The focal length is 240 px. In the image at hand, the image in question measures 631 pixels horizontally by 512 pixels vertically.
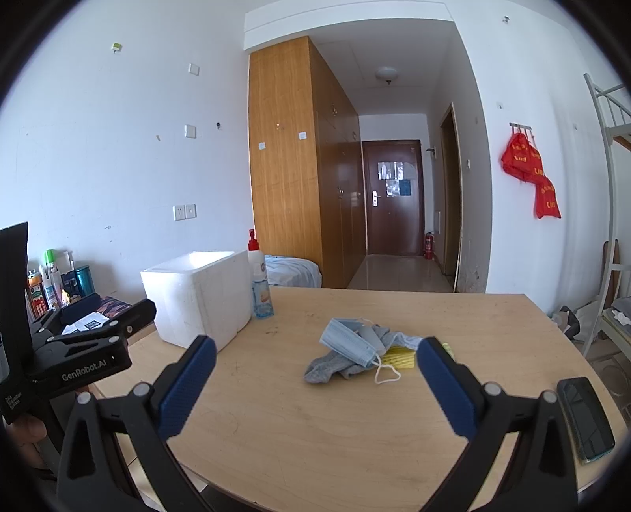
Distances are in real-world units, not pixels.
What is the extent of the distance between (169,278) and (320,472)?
37.4 cm

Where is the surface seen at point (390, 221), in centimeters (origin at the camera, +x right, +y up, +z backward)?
(127.1, 80.9, -395.6)

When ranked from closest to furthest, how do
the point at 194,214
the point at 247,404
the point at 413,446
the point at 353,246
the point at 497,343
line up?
the point at 413,446 < the point at 247,404 < the point at 497,343 < the point at 194,214 < the point at 353,246

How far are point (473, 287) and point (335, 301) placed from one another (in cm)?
167.2

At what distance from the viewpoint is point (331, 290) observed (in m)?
0.688

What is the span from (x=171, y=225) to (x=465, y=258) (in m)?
2.336

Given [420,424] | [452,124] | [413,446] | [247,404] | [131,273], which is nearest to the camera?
[413,446]

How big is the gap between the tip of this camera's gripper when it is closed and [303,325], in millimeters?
385

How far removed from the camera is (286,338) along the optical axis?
17.92 inches

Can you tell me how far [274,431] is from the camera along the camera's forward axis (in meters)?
0.239

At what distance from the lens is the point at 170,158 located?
1098 millimetres

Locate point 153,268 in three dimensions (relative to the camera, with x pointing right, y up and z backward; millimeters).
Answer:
(-338, 0, -419)

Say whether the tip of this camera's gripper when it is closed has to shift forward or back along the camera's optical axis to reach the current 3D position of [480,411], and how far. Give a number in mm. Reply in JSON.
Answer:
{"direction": "back", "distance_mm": 75}

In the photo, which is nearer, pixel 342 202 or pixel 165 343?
pixel 165 343

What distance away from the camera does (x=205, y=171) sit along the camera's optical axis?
138.8 centimetres

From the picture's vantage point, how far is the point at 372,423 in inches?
9.48

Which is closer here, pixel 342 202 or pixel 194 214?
pixel 194 214

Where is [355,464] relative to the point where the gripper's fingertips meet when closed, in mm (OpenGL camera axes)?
(40, -168, -58)

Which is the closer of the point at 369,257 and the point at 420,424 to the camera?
the point at 420,424

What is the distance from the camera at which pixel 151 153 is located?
0.962 m

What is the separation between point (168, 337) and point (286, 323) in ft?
0.855

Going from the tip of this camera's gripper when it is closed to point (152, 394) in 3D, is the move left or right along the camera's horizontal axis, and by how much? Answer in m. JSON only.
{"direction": "left", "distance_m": 0.057}

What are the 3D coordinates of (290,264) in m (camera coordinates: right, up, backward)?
(-0.198, 0.032, -1.827)

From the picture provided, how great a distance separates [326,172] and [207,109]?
109.8cm

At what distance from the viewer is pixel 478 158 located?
4.556ft

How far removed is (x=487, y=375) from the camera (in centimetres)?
27.5

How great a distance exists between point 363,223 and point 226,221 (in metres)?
2.629
